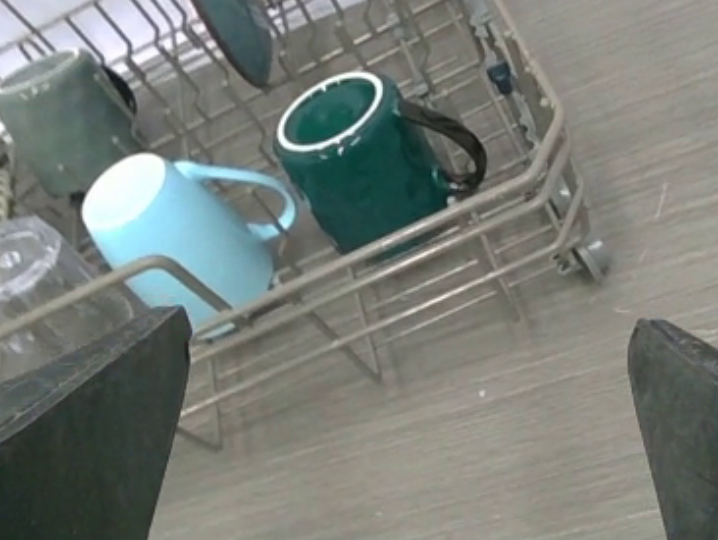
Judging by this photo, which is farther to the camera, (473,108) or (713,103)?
(473,108)

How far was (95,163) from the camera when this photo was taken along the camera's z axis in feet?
1.981

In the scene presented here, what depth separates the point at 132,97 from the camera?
0.692m

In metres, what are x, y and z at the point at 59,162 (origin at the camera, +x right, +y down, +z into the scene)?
(-0.225, -0.082, 0.597)

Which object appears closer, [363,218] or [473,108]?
[363,218]

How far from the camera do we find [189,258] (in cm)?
45.7

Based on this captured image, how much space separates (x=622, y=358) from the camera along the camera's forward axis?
0.426 metres

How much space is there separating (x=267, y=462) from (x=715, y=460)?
0.409 metres

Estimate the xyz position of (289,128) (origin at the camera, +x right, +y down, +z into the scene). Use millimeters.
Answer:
(-40, -83, 456)

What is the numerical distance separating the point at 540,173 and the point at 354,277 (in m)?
0.204

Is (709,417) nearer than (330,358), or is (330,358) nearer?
(709,417)

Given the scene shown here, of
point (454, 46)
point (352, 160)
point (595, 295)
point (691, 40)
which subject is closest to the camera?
point (352, 160)

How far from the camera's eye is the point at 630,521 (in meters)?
0.381

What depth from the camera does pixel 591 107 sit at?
0.527 meters

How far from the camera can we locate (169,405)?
14.6 cm

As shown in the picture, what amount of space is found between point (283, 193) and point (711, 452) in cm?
42.8

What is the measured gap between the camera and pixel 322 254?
0.530m

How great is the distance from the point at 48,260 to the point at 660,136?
1.294 ft

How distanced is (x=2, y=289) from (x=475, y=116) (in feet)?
1.097

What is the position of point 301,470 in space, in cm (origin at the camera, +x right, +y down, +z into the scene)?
(-3.4, 12.2, 47.6)

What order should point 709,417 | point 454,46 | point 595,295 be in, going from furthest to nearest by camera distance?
point 454,46
point 595,295
point 709,417

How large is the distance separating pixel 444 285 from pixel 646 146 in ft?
0.530

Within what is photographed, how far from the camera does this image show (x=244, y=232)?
49.2 centimetres
